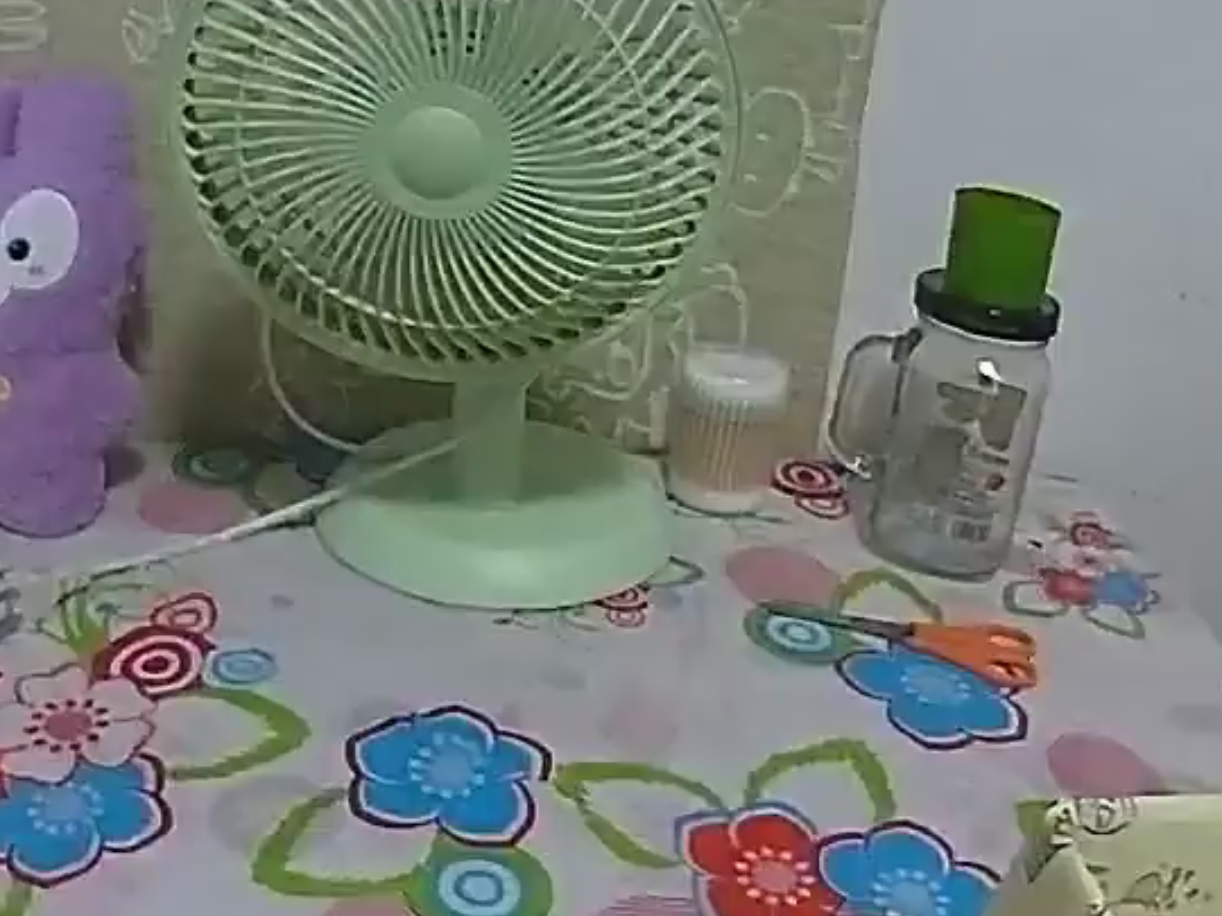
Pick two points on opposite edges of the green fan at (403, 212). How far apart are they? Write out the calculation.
Real size: about 19.5 cm
Opposite edges: (181, 176), (685, 259)
Size in the image = sqrt((685 - 181)^2 + (259 - 176)^2) = 511 px
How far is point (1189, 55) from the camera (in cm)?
66.2
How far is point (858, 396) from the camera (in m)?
0.753
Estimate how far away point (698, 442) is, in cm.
69.2
